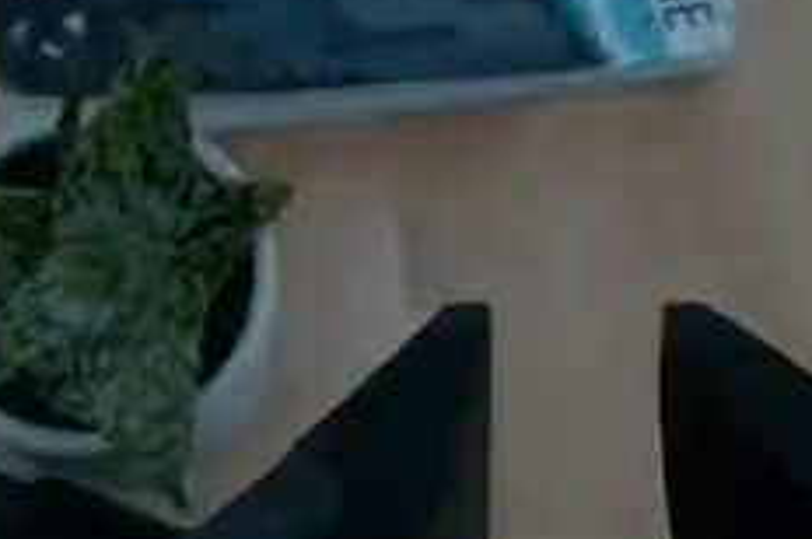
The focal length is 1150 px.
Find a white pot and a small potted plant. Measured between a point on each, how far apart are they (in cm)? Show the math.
White pot: at (54, 449), depth ≈ 21.6 cm
Small potted plant: at (92, 246), depth ≈ 22.1 cm
Gap in the image plane ≈ 3.9 cm
Depth gap = 22.1 − 21.6 = 0.5 cm
Distance = √(gap in the image plane² + depth gap²) = √(3.9² + 0.5²) = 3.9 cm
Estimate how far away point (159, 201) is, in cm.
22.2
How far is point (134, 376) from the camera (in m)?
0.215
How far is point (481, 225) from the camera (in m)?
0.324
